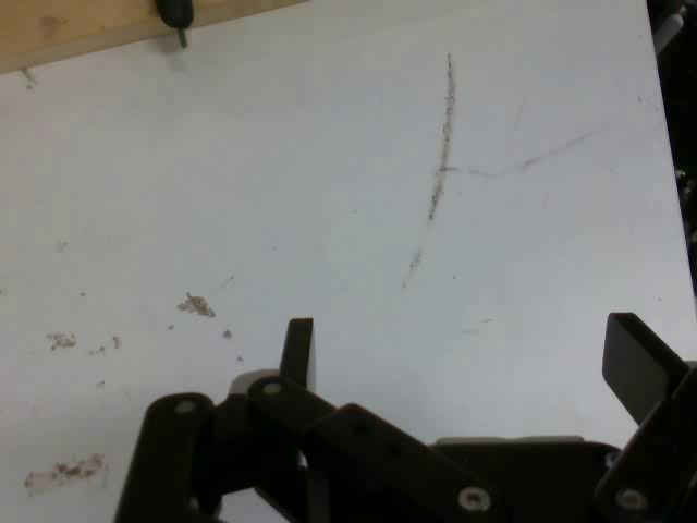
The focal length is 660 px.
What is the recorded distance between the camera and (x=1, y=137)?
37.3 centimetres

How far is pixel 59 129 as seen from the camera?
37.4 cm

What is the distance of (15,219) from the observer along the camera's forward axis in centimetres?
36.2

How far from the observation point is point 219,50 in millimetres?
382

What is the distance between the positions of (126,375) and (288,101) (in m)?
0.172

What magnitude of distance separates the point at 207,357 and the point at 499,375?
149 mm

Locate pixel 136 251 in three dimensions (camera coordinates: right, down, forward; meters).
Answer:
(-0.114, -0.005, 0.355)

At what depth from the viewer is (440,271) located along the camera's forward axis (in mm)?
346

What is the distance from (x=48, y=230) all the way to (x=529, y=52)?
28.3cm

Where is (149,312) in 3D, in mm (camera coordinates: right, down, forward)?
(-105, 27, 347)

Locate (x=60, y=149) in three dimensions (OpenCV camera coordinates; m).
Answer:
(-0.161, -0.062, 0.371)

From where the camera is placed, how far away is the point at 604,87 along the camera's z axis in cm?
36.8

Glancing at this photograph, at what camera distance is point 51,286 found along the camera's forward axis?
35.2 centimetres

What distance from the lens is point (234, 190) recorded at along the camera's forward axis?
0.362 meters

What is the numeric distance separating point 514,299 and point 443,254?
0.043 metres

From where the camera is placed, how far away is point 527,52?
1.228 feet

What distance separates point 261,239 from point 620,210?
7.52 inches

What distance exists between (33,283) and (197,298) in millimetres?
88
